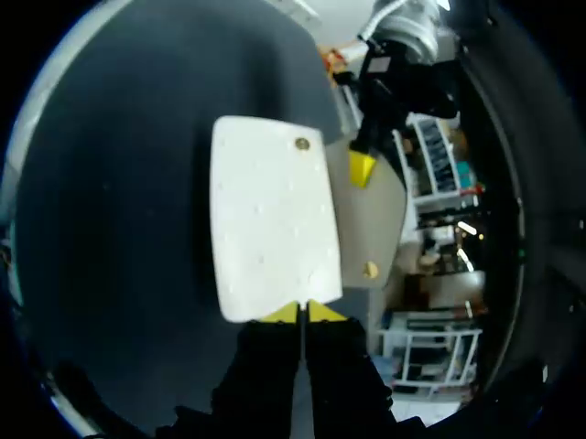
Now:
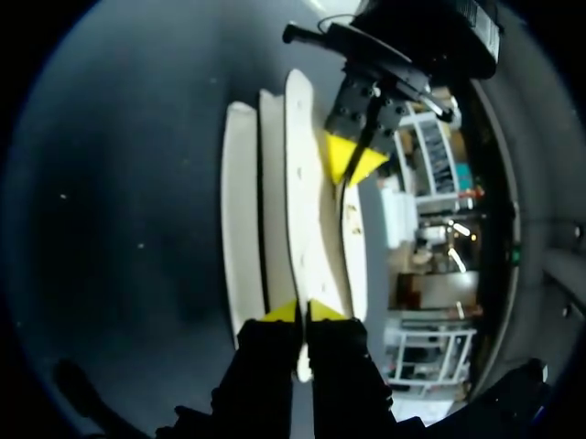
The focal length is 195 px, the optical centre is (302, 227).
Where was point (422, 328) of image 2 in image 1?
[428, 329]
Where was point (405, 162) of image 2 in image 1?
[406, 162]
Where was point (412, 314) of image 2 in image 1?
[418, 314]
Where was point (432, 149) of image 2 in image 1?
[432, 148]
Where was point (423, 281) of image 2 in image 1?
[431, 281]
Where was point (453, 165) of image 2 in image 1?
[454, 163]
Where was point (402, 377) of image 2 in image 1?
[409, 378]
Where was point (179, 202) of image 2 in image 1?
[169, 192]
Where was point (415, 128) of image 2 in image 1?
[414, 128]
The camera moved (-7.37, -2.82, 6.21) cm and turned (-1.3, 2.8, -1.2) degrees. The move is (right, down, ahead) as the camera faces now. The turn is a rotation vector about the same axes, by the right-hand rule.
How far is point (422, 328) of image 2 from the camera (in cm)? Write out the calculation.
Same point in image 1: (428, 329)
Lens distortion: too large to triangulate
Estimated depth ≈ 237.9 cm
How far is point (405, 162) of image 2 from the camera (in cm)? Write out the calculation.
Same point in image 1: (406, 162)
Lens distortion: too large to triangulate
Estimated depth ≈ 234.9 cm
